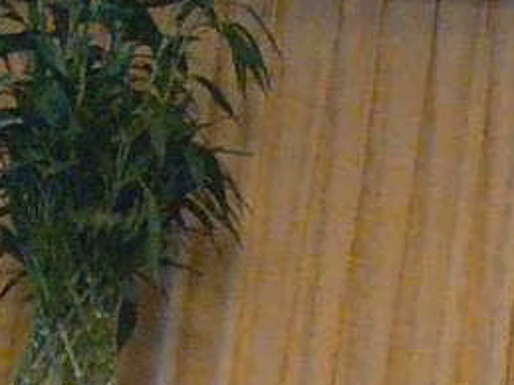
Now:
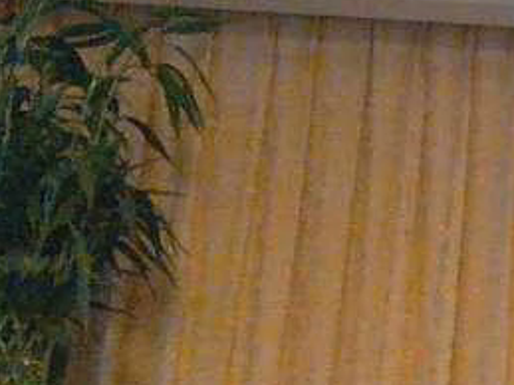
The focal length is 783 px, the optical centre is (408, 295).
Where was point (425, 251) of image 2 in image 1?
[487, 214]
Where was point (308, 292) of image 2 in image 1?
[369, 253]
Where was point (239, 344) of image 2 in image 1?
[300, 303]
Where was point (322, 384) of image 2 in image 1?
[381, 344]
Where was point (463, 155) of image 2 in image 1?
out of view
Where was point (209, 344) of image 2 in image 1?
[271, 302]
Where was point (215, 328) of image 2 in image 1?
[277, 287]
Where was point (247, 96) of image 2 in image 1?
[312, 56]
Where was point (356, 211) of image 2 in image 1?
[418, 173]
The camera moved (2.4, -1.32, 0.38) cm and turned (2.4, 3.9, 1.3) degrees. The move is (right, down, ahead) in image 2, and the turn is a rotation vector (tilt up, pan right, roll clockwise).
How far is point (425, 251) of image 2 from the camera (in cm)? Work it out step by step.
Same point in image 1: (487, 214)
Lens distortion: small
Corrected for the turn = (487, 214) rotated by (-2.4, -3.9, -1.3) degrees = (432, 246)
Disparity in x = 432 − 425 = 7 px, too small to triangulate
Depth by eye ≈ 252.8 cm
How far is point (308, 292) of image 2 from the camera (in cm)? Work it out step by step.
Same point in image 1: (369, 253)
Lens distortion: small
Corrected for the turn = (369, 253) rotated by (-2.4, -3.9, -1.3) degrees = (315, 287)
Disparity in x = 315 − 308 = 7 px, too small to triangulate
Depth by eye ≈ 251.7 cm
